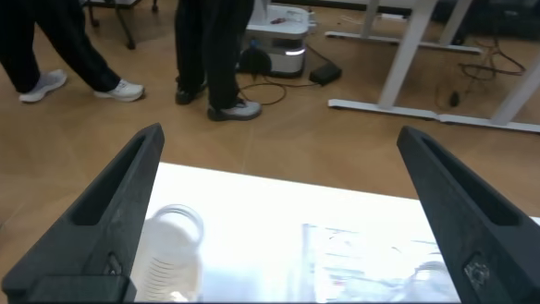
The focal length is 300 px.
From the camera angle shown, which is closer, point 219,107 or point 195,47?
point 195,47

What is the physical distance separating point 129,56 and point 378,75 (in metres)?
1.647

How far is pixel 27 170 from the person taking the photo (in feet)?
3.991

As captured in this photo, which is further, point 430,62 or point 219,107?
point 430,62

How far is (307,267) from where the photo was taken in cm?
26.5

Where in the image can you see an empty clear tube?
(174, 249)

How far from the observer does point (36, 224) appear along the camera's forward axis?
1046 millimetres

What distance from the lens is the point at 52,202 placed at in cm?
111.4

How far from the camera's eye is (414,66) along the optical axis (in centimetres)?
209.6

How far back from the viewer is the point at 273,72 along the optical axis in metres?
1.830

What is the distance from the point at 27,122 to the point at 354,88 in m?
1.788

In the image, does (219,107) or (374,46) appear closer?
(219,107)

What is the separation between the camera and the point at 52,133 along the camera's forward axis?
1379mm

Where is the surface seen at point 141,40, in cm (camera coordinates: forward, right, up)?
(210.4, -93.7, 81.3)

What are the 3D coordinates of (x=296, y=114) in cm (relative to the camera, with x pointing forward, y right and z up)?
(160.4, 13.9, 20.3)

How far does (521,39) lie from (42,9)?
11.130 feet

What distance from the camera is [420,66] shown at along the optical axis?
6.858ft

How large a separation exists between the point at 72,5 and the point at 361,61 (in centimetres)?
172.1
